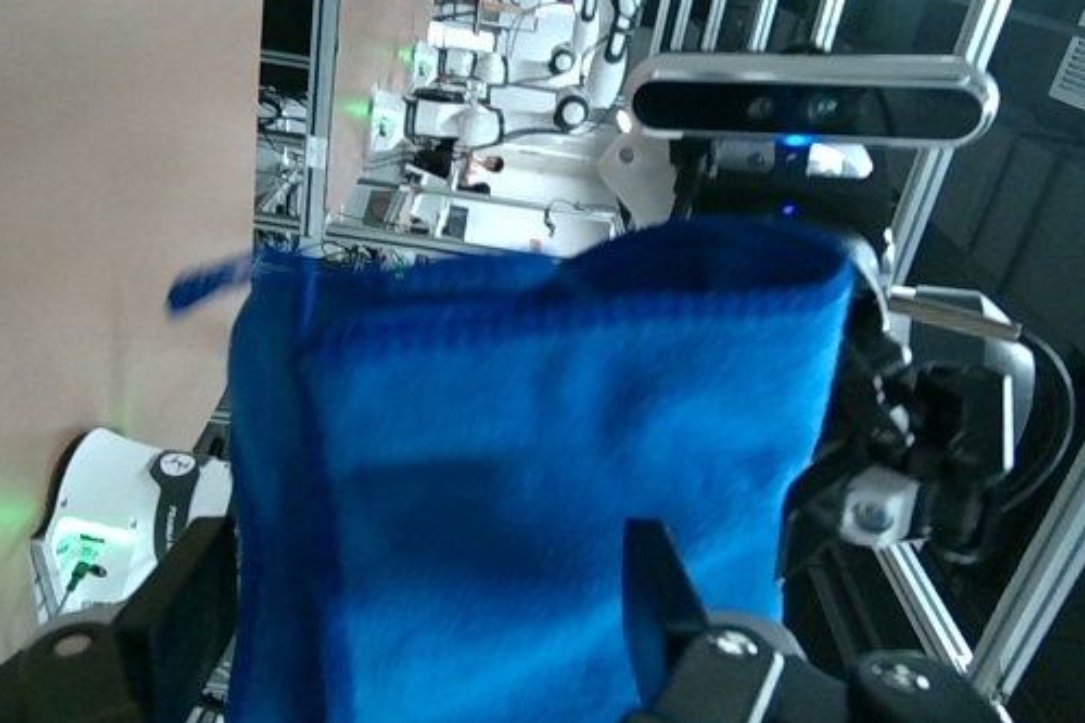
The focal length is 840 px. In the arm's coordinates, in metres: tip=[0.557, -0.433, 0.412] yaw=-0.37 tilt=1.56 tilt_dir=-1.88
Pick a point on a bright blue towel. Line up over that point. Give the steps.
Bright blue towel: pixel (458, 424)
Going straight down, the gripper lands at: (429, 583)
Error right in the image ≈ 0.035 m
Error up in the image ≈ 0.017 m
Image right, in the arm's axes = (cos(yaw), sin(yaw)) = (cos(-0.37), sin(-0.37)) = (0.932, -0.362)
Image up, in the arm's axes = (-sin(yaw), cos(yaw)) = (0.362, 0.932)
Move = error right × image right + error up × image up = 0.035 × (0.932, -0.362) + 0.017 × (0.362, 0.932) = (0.039, 0.003) m
Goal = tip + move = (0.557, -0.433) + (0.039, 0.003) = (0.596, -0.430) m
Distance to move = √(0.039² + 0.003²) = 0.039 m
Lined up before moving (within 0.02 m)? 0.039 ≥ 0.02, so no
